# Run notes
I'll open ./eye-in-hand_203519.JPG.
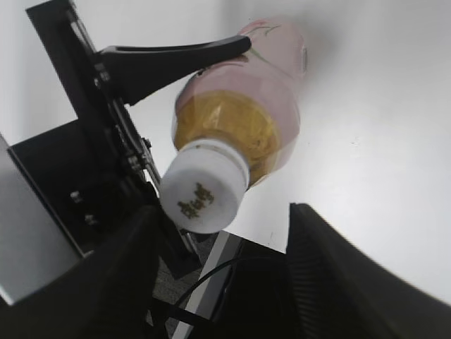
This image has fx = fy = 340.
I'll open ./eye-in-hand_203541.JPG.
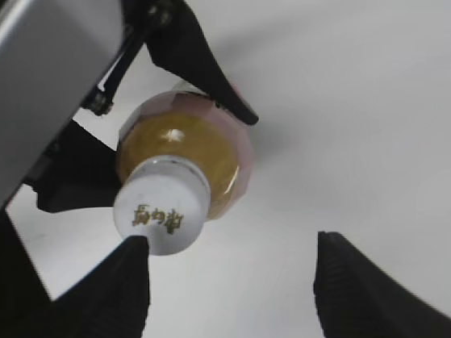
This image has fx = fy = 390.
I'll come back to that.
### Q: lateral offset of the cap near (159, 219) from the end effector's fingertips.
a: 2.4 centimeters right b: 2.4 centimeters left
b

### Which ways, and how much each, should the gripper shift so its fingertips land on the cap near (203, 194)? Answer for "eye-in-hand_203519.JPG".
0.6 centimeters left, 1.5 centimeters up and 0.2 centimeters back.

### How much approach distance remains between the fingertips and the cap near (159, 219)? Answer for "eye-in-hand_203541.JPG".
1.0 centimeters.

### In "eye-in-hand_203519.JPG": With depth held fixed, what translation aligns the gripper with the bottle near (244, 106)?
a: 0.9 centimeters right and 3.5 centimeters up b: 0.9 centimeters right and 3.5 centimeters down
a

